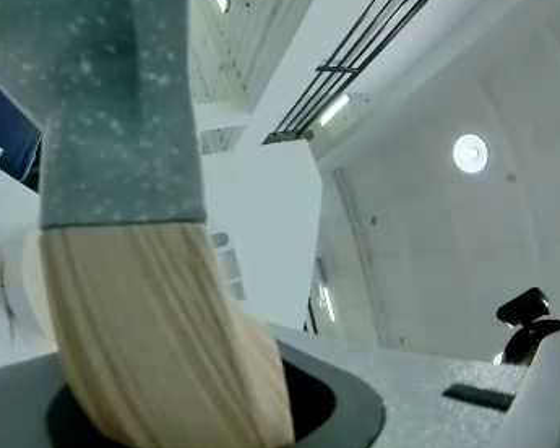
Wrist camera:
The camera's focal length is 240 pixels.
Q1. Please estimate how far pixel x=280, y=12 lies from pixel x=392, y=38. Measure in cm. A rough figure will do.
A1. 122

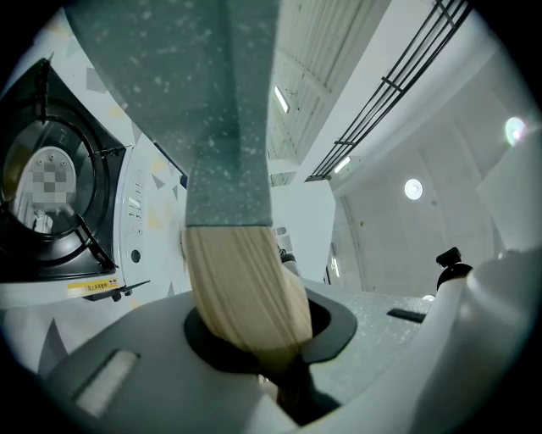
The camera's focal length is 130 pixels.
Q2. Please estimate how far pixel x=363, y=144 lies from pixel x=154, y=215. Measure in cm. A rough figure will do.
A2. 409

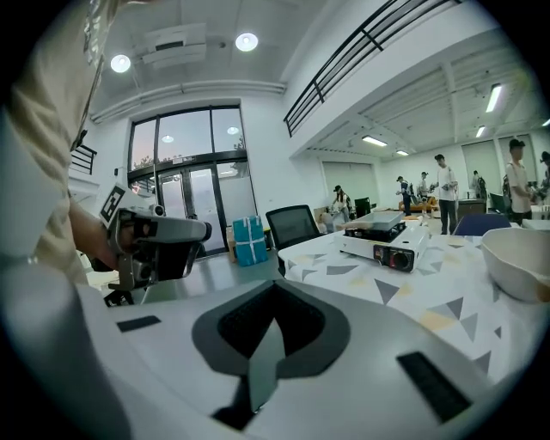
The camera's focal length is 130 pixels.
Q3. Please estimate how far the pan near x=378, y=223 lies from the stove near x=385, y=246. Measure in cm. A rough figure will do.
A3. 11

